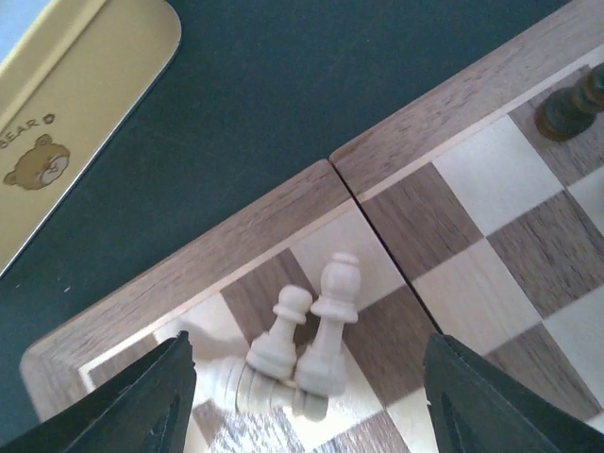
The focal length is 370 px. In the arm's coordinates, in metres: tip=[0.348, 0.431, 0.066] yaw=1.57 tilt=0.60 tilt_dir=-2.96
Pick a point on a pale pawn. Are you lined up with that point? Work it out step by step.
Pale pawn: pixel (319, 375)
Where the gripper would land if it went straight down: (315, 345)
Gap right in the picture ≈ 0.001 m
Gap up in the picture ≈ -0.008 m
Picture right, in the arm's axes = (cos(yaw), sin(yaw)) = (cos(1.57), sin(1.57)) = (0.001, 1.000)
Picture up, in the arm's axes = (-sin(yaw), cos(yaw)) = (-1.000, 0.001)
Move = gap right · picture right + gap up · picture up = 0.001 · (0.001, 1.000) + (-0.008) · (-1.000, 0.001) = (0.008, 0.001) m
Goal = tip + move = (0.348, 0.431) + (0.008, 0.001) = (0.356, 0.432) m
Length of the move = √(0.008² + 0.001²) = 0.008 m
Lined up (within 0.02 m)? 0.008 < 0.02, so yes
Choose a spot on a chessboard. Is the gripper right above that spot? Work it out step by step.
Chessboard: pixel (468, 216)
Where the gripper would land if it went straight down: (315, 345)
Gap right in the picture ≈ 0.050 m
Gap up in the picture ≈ 0.040 m
Picture right, in the arm's axes = (cos(yaw), sin(yaw)) = (cos(1.57), sin(1.57)) = (0.001, 1.000)
Picture up, in the arm's axes = (-sin(yaw), cos(yaw)) = (-1.000, 0.001)
Move = gap right · picture right + gap up · picture up = 0.050 · (0.001, 1.000) + 0.040 · (-1.000, 0.001) = (-0.040, 0.050) m
Goal = tip + move = (0.348, 0.431) + (-0.040, 0.050) = (0.308, 0.481) m
Length of the move = √((-0.040)² + 0.050²) = 0.064 m
Lined up (within 0.02 m)? 0.064 ≥ 0.02, so no
